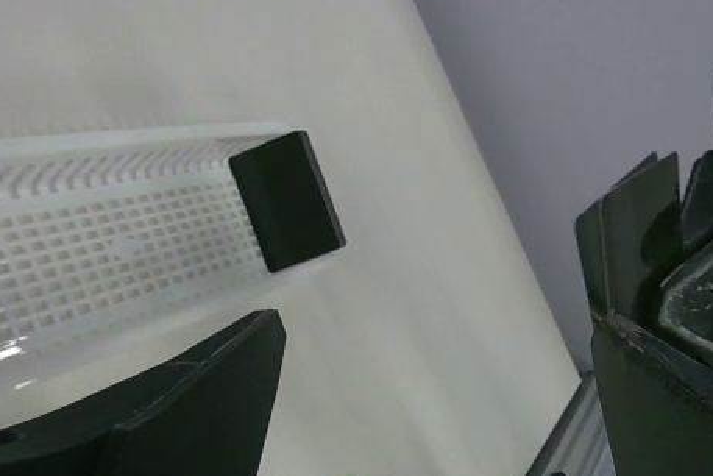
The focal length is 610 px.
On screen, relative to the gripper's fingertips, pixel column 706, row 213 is higher.
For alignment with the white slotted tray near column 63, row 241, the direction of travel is left.
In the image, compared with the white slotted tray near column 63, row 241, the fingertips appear lower.
